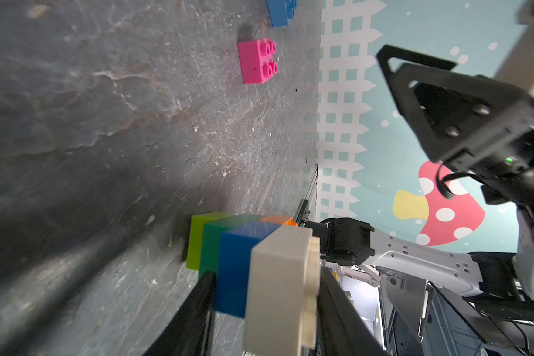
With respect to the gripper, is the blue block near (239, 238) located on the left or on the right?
Left
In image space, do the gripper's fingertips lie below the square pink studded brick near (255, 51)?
Yes
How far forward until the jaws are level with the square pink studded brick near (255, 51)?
About 13.1 cm
